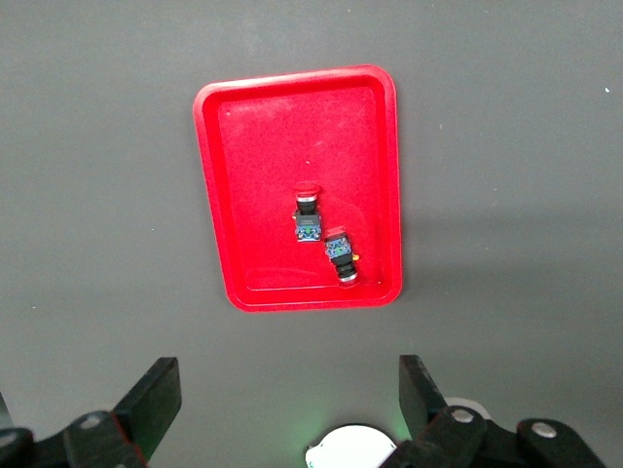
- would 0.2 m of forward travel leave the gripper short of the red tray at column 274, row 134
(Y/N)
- Y.
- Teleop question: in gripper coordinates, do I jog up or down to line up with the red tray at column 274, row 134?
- Up.
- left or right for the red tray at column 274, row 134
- Left.
